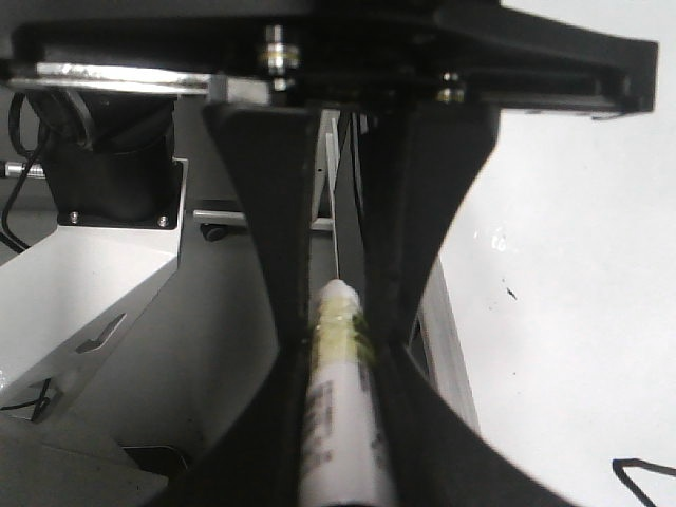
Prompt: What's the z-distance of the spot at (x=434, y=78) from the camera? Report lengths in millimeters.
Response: 116 millimeters.

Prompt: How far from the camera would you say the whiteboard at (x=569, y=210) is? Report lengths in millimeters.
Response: 316 millimeters.

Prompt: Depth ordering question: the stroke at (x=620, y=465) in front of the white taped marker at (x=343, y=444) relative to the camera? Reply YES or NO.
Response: NO.

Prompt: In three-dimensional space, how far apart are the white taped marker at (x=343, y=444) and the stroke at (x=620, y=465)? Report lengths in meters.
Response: 0.221 meters.

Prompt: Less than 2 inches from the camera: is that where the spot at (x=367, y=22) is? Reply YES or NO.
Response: NO.

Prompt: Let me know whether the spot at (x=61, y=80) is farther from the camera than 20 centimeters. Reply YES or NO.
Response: NO.

